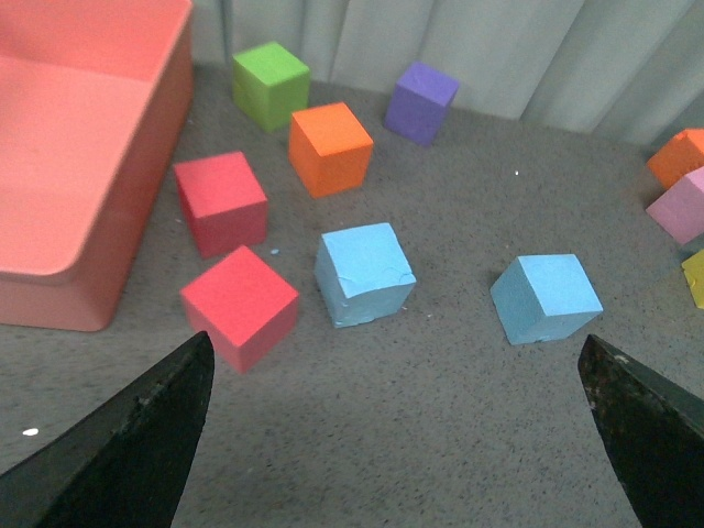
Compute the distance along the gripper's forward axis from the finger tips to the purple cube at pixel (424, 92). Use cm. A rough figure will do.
44 centimetres
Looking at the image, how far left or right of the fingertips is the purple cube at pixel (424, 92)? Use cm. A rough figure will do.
right 7 centimetres
